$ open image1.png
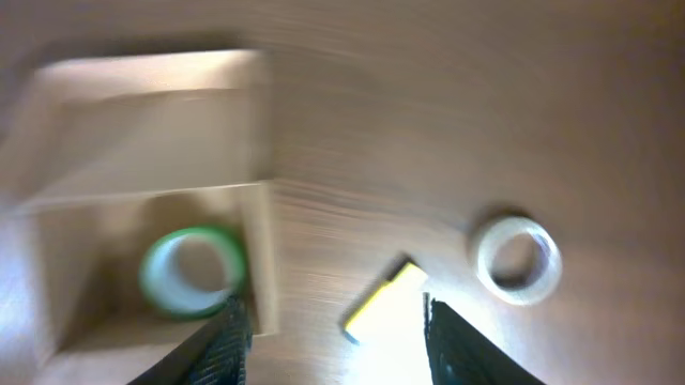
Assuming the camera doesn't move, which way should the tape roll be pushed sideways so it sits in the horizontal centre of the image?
left
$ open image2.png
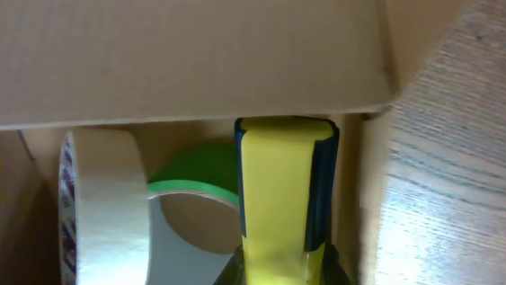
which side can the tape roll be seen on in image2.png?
left
